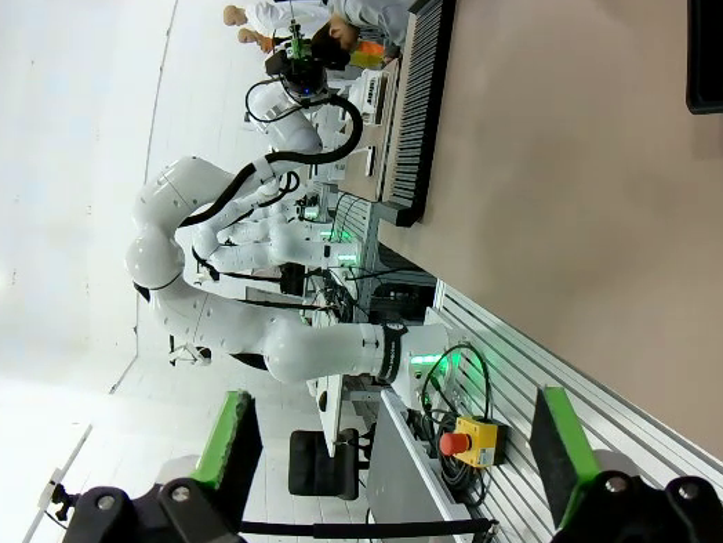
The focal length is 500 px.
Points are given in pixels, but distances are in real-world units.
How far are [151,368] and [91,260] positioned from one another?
4.291 feet

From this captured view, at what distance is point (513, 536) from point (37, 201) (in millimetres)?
5310

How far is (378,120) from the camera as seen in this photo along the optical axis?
2.070m

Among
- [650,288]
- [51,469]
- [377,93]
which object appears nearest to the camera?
[650,288]

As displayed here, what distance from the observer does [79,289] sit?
476.2 centimetres

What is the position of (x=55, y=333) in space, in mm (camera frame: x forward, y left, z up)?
(4811, 3434, -709)

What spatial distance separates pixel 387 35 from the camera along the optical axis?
2.330 meters

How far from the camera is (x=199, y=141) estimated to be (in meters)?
4.628

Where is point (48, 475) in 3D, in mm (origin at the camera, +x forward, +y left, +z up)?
(2895, 2287, -1492)

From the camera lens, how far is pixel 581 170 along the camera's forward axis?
1.402 feet

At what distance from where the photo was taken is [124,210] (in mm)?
4653

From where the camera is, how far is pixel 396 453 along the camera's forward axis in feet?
3.741

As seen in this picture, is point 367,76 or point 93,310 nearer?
point 367,76

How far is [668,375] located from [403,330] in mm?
764

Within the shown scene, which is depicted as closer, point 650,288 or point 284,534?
point 650,288

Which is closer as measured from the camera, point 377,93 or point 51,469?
point 377,93

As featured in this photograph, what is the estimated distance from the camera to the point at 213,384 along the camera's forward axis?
4897 millimetres

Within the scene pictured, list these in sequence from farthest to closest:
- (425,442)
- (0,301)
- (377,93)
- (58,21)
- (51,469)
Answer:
(0,301)
(58,21)
(51,469)
(377,93)
(425,442)

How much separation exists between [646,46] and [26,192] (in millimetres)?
5522

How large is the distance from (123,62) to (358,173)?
3363mm

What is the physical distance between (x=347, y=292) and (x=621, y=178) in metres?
1.867

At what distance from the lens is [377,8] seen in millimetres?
2189

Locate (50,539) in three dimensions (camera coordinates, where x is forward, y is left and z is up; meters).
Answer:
(2.385, 1.996, -1.708)
